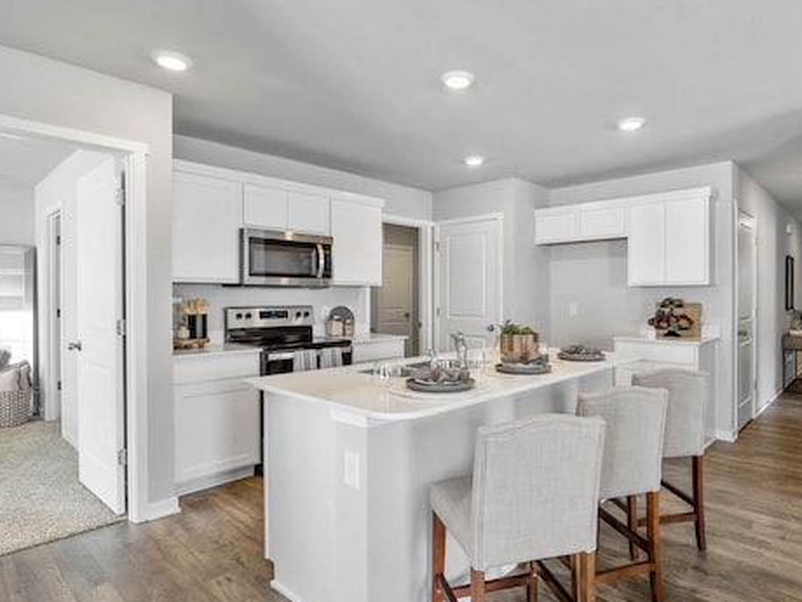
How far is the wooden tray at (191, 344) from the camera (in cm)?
369.1
